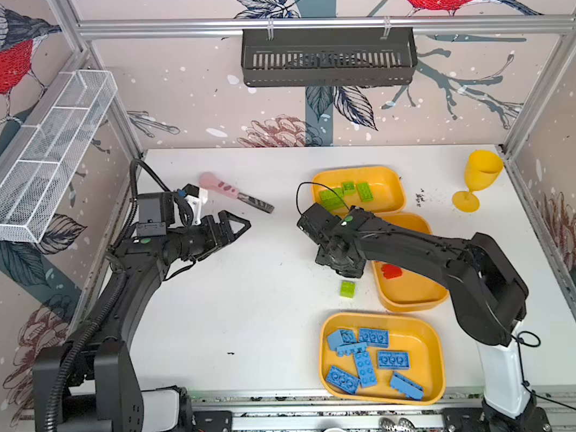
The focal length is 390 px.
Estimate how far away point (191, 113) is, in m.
1.192
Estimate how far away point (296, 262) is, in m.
0.990
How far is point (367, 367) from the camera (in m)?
0.807
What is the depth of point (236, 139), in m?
1.275
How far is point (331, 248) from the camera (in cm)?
70.3
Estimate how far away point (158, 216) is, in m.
0.677
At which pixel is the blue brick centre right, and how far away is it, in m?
(388, 359), 0.813 m
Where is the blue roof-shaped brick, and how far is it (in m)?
(337, 338), 0.831 m
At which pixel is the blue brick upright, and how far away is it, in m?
(366, 375), 0.799 m
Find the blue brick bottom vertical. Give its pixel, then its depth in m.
(347, 349), 0.823 m
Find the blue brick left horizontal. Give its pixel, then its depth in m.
(338, 377), 0.790 m
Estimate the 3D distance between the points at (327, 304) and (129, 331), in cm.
51.6
